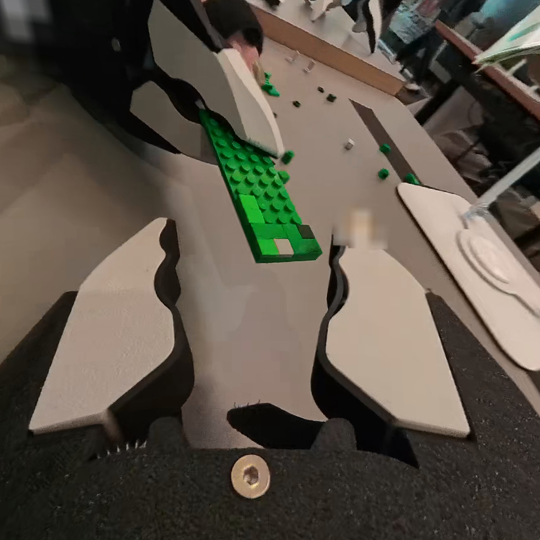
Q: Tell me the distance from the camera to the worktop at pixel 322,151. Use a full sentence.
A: Looking through the camera, the worktop at pixel 322,151 is about 35.6 centimetres away.
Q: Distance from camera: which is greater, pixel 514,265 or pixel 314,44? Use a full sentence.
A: From the camera's viewpoint, the farther of pixel 514,265 and pixel 314,44 is pixel 314,44.
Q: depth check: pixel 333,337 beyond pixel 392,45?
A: no
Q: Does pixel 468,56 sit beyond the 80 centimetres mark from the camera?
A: yes
